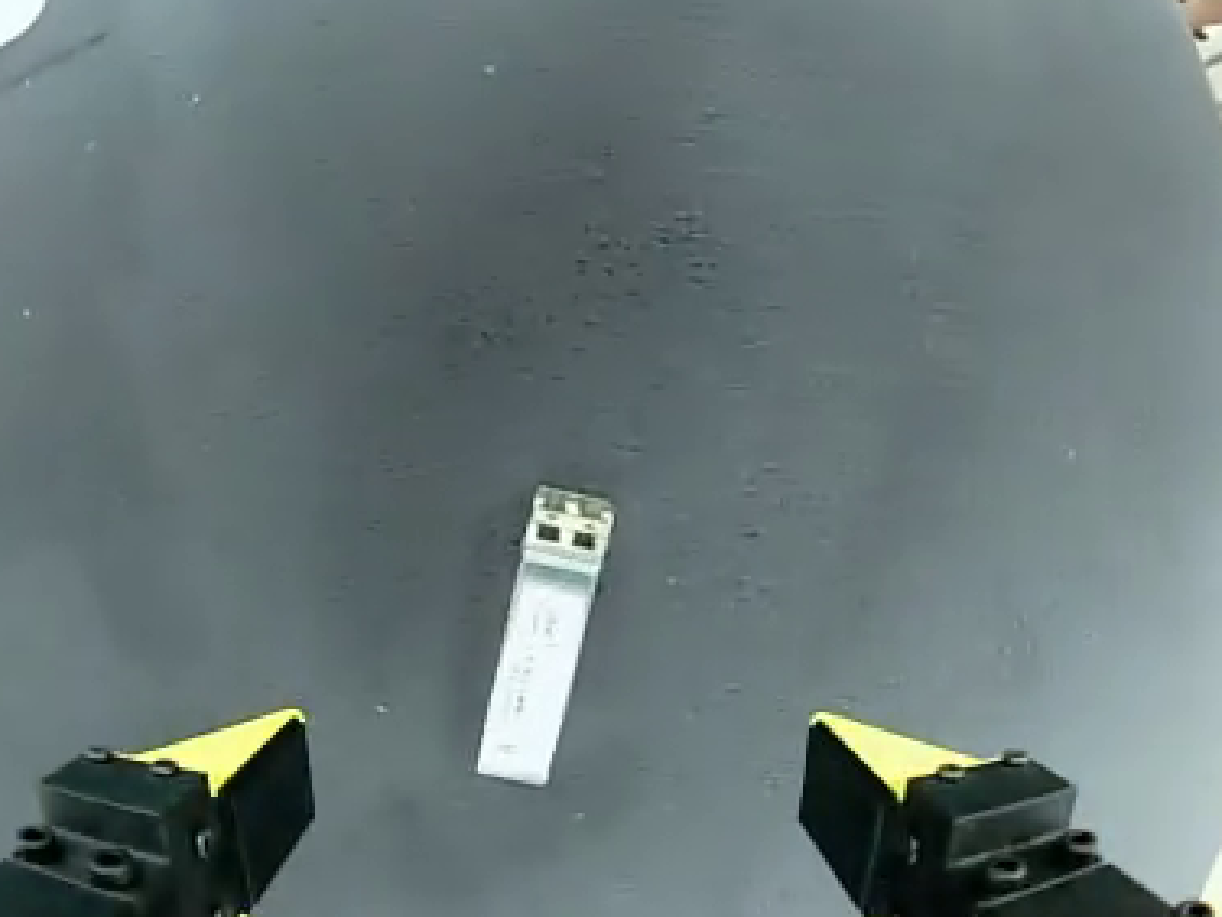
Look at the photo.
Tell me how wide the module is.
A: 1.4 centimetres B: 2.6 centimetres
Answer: A: 1.4 centimetres
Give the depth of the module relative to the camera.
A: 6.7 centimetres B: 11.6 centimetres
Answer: B: 11.6 centimetres
